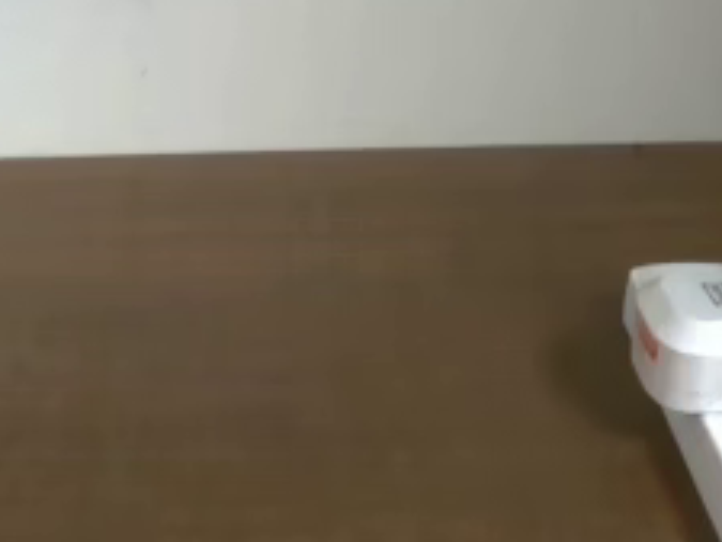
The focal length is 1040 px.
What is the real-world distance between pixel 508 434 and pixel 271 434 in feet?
0.29

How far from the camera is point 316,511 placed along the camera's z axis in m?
0.35

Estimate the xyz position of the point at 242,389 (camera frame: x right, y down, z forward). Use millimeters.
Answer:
(-48, 48, 416)

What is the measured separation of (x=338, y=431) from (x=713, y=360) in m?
0.13

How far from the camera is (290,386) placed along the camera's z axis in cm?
41.9

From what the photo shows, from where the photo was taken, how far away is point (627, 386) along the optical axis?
423 millimetres

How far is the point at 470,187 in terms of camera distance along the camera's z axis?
0.58 metres

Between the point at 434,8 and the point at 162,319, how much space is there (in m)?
0.25

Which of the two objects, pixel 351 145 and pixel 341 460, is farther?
pixel 351 145

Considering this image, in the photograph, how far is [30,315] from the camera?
0.46 meters

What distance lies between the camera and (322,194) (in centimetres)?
57.4

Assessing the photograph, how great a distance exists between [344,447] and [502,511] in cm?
6.3

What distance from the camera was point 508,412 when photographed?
1.335ft

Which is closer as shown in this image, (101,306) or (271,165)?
(101,306)

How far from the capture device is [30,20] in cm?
58.0

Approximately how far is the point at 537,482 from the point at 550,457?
0.02 meters

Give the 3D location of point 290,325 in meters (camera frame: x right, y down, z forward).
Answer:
(-0.032, 0.024, 0.458)

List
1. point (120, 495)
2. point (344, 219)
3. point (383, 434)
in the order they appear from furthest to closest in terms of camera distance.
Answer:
point (344, 219) > point (383, 434) > point (120, 495)

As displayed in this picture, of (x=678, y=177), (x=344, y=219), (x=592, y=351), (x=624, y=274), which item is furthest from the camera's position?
(x=678, y=177)

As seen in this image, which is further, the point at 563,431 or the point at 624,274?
the point at 624,274

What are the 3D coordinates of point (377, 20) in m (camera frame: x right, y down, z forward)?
(0.008, -0.141, 0.594)

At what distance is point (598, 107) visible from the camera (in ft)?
2.06

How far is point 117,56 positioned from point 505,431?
332mm
